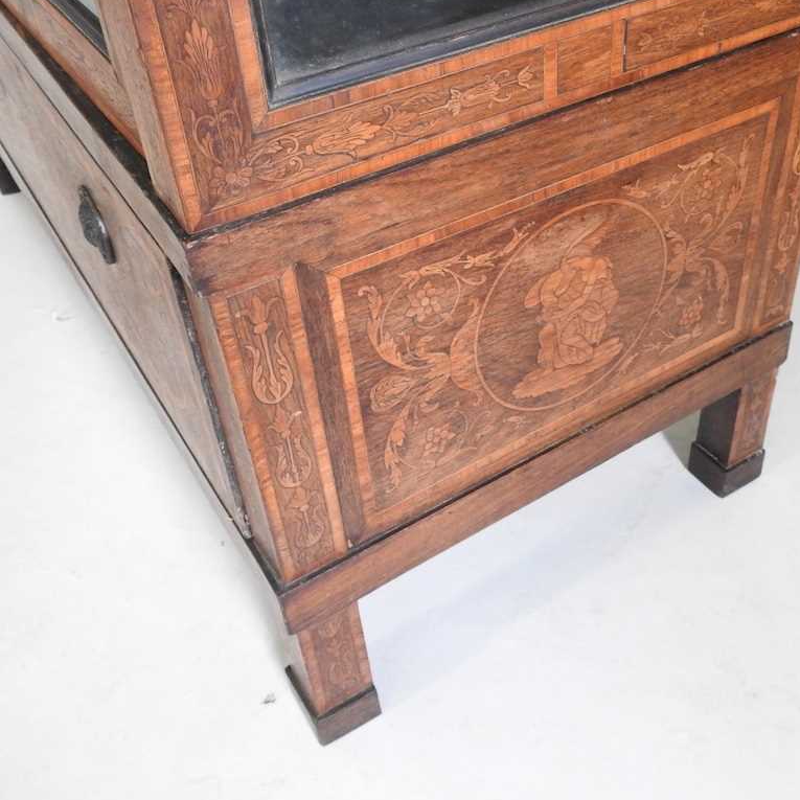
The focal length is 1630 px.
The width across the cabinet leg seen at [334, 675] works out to 5.6 cm.
